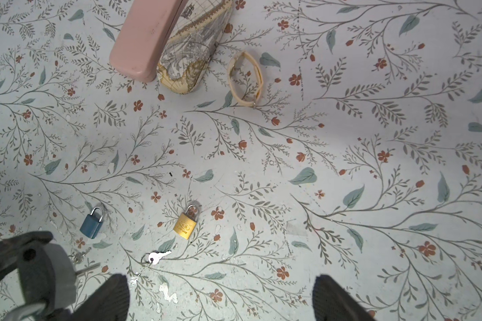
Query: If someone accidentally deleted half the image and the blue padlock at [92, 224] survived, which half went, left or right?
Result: right
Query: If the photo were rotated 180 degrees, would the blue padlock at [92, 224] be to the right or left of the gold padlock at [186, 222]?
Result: right
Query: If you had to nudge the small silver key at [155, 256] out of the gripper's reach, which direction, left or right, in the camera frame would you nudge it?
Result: left
